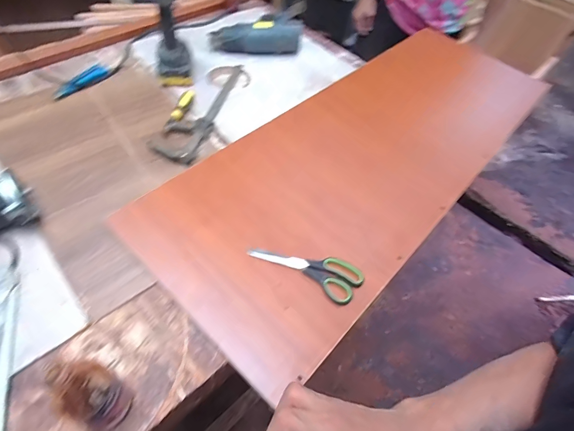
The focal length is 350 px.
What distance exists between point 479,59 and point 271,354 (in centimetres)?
112.1

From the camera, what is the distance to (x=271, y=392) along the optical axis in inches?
18.43

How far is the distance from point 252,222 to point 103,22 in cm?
154.7

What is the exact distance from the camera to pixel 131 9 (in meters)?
1.640

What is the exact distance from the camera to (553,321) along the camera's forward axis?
1561mm

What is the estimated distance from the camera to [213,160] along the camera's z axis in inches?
27.72

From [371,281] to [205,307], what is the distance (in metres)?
0.269

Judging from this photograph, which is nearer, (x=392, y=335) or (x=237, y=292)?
(x=237, y=292)

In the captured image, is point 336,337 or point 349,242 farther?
point 349,242

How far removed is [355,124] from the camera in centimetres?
82.6

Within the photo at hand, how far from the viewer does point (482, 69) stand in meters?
1.125

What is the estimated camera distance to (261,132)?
756 millimetres

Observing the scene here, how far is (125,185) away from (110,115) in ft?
0.718

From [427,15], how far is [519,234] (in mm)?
1300

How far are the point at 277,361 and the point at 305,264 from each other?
0.522 feet

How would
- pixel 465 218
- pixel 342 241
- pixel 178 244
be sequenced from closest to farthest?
1. pixel 178 244
2. pixel 342 241
3. pixel 465 218

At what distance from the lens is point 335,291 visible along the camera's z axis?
554mm

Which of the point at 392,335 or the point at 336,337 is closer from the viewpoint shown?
the point at 336,337

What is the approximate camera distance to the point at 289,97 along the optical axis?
0.913 meters

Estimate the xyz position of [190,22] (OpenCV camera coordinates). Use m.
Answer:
(-0.301, -0.603, 1.080)

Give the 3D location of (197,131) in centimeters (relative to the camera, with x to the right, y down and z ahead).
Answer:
(-19.6, -18.4, 75.7)

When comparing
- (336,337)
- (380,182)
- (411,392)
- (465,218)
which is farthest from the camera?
(465,218)

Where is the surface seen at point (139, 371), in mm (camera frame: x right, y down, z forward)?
(-205, 217, 482)
